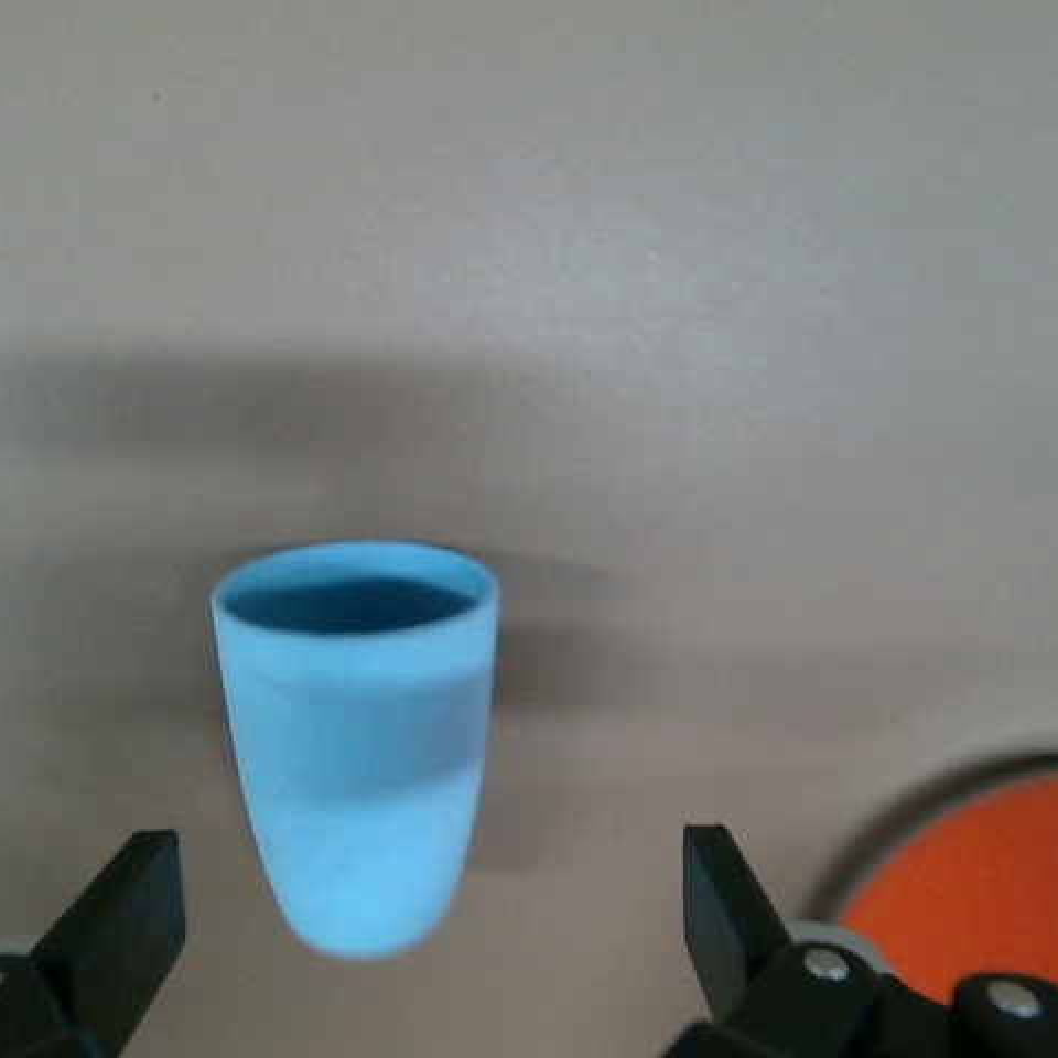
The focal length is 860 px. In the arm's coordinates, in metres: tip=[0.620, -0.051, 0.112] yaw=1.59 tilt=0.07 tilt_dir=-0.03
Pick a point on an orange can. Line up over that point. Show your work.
Orange can: pixel (1028, 860)
Spot straight below the gripper: (447, 716)
Error right in the image ≈ 0.167 m
Error up in the image ≈ -0.053 m
Image right, in the arm's axes = (cos(yaw), sin(yaw)) = (cos(1.59), sin(1.59)) = (-0.019, 1.000)
Image up, in the arm's axes = (-sin(yaw), cos(yaw)) = (-1.000, -0.019)
Move = error right · image right + error up · image up = 0.167 · (-0.019, 1.000) + (-0.053) · (-1.000, -0.019) = (0.050, 0.168) m
Target = tip + move = (0.620, -0.051) + (0.050, 0.168) = (0.670, 0.117) m
Length of the move = √(0.050² + 0.168²) = 0.175 m
Lined up already (within 0.02 m)? 0.175 ≥ 0.02, so no
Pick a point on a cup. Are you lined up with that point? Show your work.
Cup: pixel (358, 741)
Spot straight below the gripper: (447, 716)
Error right in the image ≈ -0.023 m
Error up in the image ≈ -0.004 m
Image right, in the arm's axes = (cos(yaw), sin(yaw)) = (cos(1.59), sin(1.59)) = (-0.019, 1.000)
Image up, in the arm's axes = (-sin(yaw), cos(yaw)) = (-1.000, -0.019)
Move = error right · image right + error up · image up = -0.023 · (-0.019, 1.000) + (-0.004) · (-1.000, -0.019) = (0.004, -0.023) m
Target = tip + move = (0.620, -0.051) + (0.004, -0.023) = (0.624, -0.074) m
Length of the move = √(0.004² + (-0.023)²) = 0.023 m
Lined up (within 0.02 m)? 0.023 ≥ 0.02, so no
